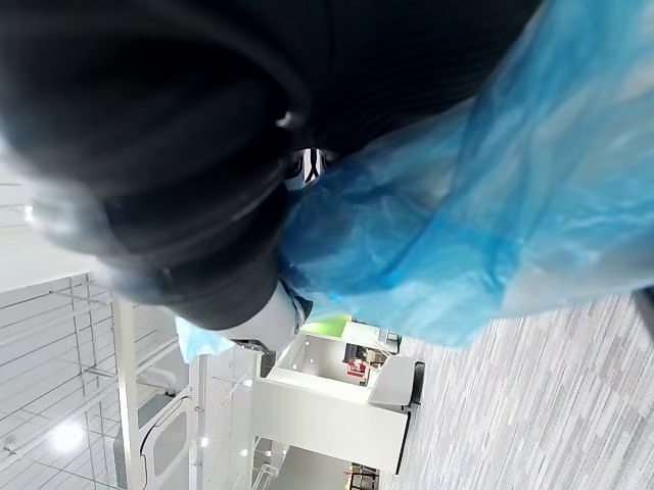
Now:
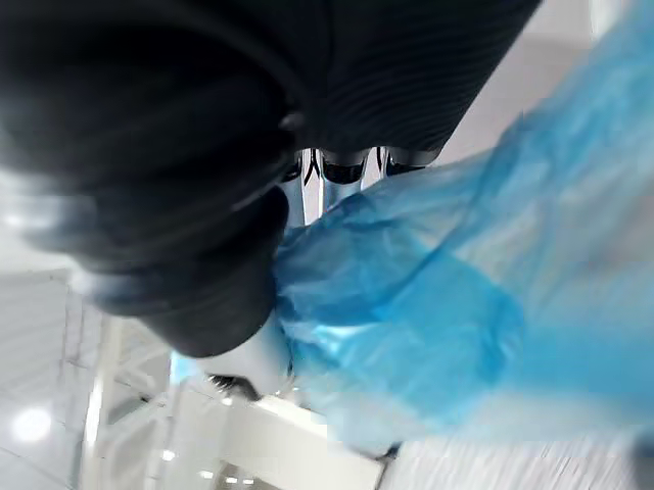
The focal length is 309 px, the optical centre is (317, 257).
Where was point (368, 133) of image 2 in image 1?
on the gripper
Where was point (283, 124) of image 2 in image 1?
on the gripper
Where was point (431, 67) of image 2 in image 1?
on the gripper
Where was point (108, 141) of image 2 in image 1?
on the gripper
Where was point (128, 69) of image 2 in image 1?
on the gripper
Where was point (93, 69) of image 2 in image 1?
on the gripper
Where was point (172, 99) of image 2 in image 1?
on the gripper
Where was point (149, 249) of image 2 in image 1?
on the gripper
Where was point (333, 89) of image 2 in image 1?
on the gripper
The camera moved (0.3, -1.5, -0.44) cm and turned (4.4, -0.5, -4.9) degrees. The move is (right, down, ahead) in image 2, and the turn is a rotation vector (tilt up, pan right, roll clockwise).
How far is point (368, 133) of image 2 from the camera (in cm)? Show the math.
In image 1: it moves with the camera, so can't triangulate
Depth by eye ≈ 7.3 cm
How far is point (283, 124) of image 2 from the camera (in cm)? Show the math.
In image 1: it moves with the camera, so can't triangulate
Depth by eye ≈ 5.6 cm
